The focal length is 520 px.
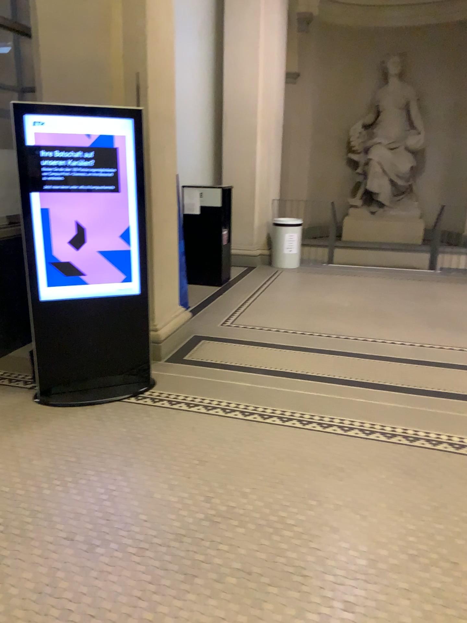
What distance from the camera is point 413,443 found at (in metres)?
2.93

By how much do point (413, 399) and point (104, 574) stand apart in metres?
2.32

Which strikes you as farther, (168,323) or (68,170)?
(168,323)

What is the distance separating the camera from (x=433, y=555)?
2088 mm

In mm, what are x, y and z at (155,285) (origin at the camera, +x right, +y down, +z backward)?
(-613, -159, -4117)

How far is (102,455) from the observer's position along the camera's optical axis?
9.01 ft

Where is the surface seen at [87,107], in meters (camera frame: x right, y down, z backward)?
(-0.89, -1.22, -3.19)

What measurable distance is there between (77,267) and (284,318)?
226 centimetres

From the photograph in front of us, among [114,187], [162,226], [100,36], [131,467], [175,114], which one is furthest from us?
[175,114]

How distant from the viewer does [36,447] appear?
2811 mm

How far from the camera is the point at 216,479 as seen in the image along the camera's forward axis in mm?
2555

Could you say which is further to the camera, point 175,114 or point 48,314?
point 175,114

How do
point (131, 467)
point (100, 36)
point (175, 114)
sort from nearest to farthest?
point (131, 467) < point (100, 36) < point (175, 114)

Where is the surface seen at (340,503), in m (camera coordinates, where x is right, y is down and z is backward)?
(0.50, 0.92, -2.39)

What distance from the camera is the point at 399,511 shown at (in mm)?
2344

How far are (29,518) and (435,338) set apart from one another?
3492mm

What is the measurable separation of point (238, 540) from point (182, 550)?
9.2 inches

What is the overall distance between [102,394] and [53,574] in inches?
59.7

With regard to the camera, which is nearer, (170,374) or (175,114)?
(170,374)

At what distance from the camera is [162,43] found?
12.4ft

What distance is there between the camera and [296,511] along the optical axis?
2.33 m

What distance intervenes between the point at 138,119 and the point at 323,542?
264cm

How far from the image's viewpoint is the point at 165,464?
2.67 meters
